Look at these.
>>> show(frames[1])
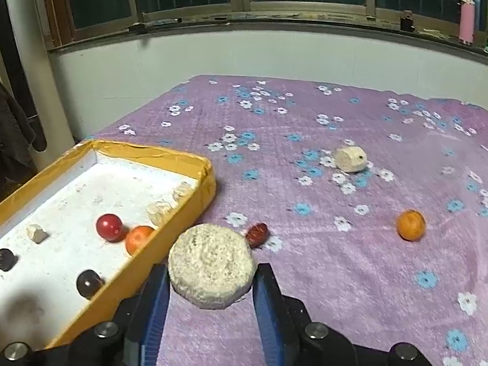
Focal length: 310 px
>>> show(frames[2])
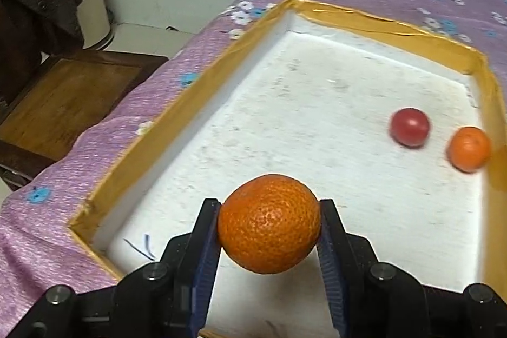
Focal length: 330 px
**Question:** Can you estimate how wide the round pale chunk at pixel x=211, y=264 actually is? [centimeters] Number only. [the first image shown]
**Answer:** 3.5

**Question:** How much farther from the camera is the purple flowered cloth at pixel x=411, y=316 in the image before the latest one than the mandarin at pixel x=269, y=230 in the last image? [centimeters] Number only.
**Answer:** 10.2

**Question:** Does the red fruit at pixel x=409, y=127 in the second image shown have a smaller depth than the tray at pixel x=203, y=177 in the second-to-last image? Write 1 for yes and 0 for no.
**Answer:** 1

